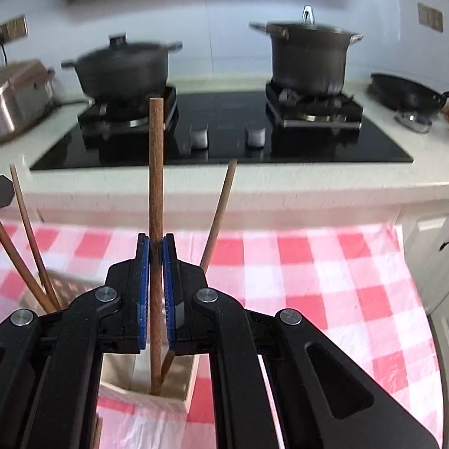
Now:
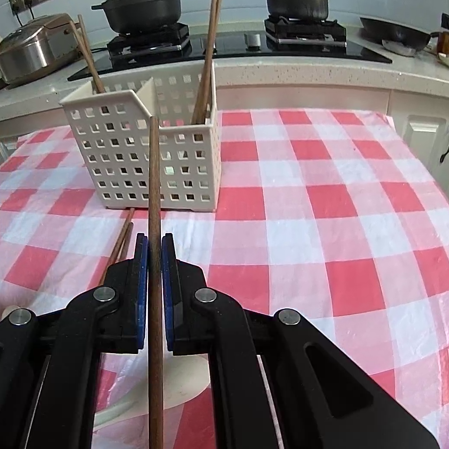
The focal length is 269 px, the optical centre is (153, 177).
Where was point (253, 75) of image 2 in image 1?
[253, 202]
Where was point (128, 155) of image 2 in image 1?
hidden
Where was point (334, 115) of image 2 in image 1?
[340, 241]
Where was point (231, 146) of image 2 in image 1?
hidden
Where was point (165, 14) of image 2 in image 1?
[148, 82]
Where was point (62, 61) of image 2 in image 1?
[33, 119]
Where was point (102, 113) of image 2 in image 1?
hidden
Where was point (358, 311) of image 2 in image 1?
out of view
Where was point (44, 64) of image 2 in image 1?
[12, 128]
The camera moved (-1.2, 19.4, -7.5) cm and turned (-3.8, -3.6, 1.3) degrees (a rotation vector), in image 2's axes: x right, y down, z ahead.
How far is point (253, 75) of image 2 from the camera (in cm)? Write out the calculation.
In image 1: (253, 202)
Lens distortion: too large to triangulate
Depth by eye ≈ 44.1 cm
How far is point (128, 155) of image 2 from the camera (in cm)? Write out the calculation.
In image 1: hidden, so can't triangulate
Depth by eye ≈ 27.1 cm
